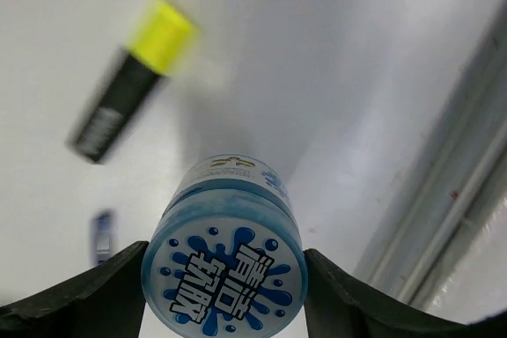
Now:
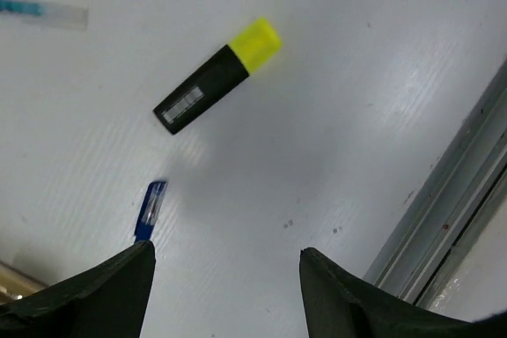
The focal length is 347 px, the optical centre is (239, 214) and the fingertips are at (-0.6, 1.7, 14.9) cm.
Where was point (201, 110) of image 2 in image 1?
[117, 131]
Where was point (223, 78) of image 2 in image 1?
[130, 90]
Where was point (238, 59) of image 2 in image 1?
[141, 62]
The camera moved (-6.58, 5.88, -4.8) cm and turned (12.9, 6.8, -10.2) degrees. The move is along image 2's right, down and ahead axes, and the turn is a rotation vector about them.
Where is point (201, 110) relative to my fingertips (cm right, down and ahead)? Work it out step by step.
Match in image 1: (117, 131)
Lens distortion: small
Without the rotation = (117, 131) rotated by (-12.9, -6.8, 10.2) degrees = (84, 184)
Shift in x = 84 - 201 = -117 px
Pixels from centre = 84 - 239 = -155 px
Depth = (focal length × move right - pixels from centre × move ahead) / shift = (347 × (-6.58) - (-155) × (-4.8)) / (-117) = (-2283.26 - 744) / (-117) = -3027.26 / (-117) = 25.9 cm
Right of the camera = (x - centre x) × depth / focal length = (201 - 239) × 25.9 / 347 = -2.8 cm
Down from the camera = (y - centre y) × depth / focal length = (110 - 214) × 25.9 / 347 = -7.8 cm
Offset = (right, down, depth) - fingertips = (-2.8, -7.8, 25.9) - (-0.6, 1.7, 14.9) = (-2.2, -9.5, 11.0) cm
Between the fingers? no
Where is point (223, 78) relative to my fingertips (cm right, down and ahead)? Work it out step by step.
Match in image 1: (130, 90)
Lens distortion: small
Without the rotation = (130, 90) rotated by (-12.9, -6.8, 10.2) degrees = (108, 149)
Shift in x = 108 - 223 = -115 px
Pixels from centre = 108 - 239 = -131 px
Depth = (focal length × move right - pixels from centre × move ahead) / shift = (347 × (-6.58) - (-131) × (-4.8)) / (-115) = (-2283.26 - 628.8) / (-115) = -2912.06 / (-115) = 25.3 cm
Right of the camera = (x - centre x) × depth / focal length = (223 - 239) × 25.3 / 347 = -1.2 cm
Down from the camera = (y - centre y) × depth / focal length = (78 - 214) × 25.3 / 347 = -9.9 cm
Offset = (right, down, depth) - fingertips = (-1.2, -9.9, 25.3) - (-0.6, 1.7, 14.9) = (-0.6, -11.6, 10.4) cm
Between the fingers? no
